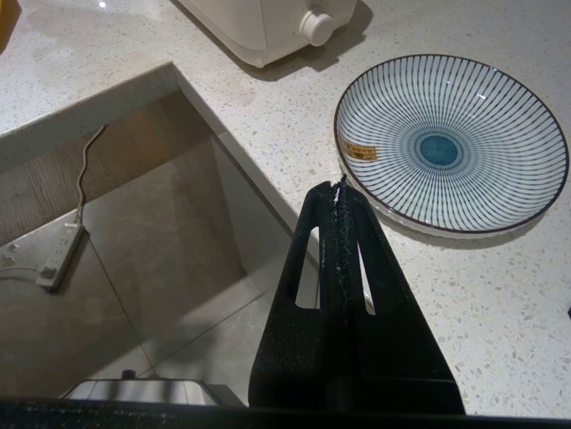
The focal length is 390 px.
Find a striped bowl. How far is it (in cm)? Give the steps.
Position in the image: (450, 139)
Edge pixels: (337, 146), (567, 146)
Apparent span = 567 − 337 = 230 px
Actual span ≈ 18.3 cm
Depth = focal length × actual span ÷ apparent span = 390 × 18.3 ÷ 230 = 31.0 cm
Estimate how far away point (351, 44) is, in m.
0.408
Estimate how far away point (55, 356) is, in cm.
107.8
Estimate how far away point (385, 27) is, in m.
0.422
